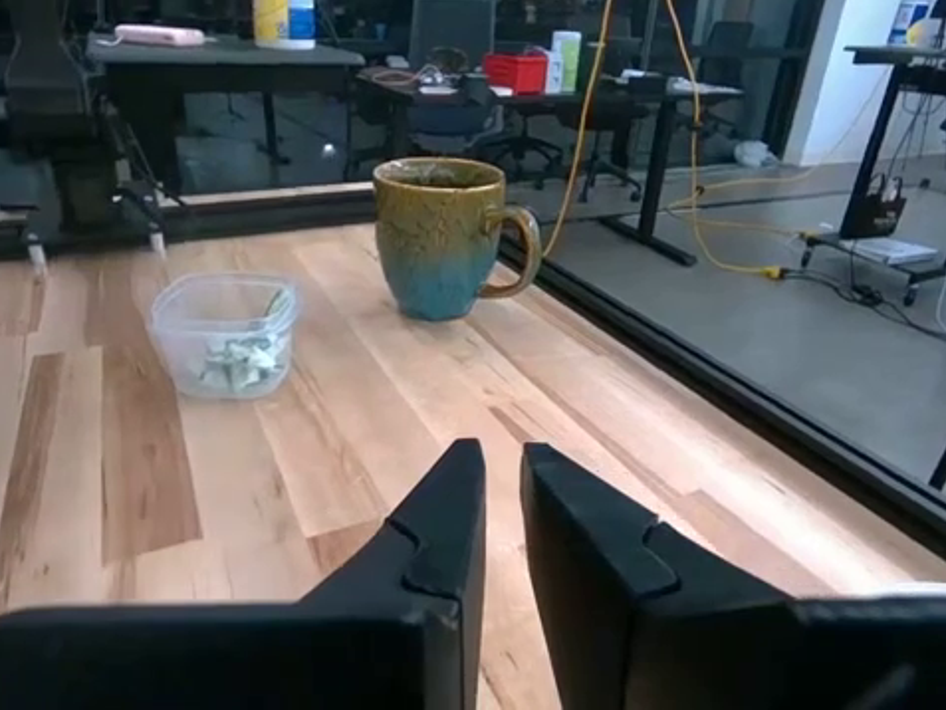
1. Give me the width of the cup, please. [cm]
12.2 centimetres
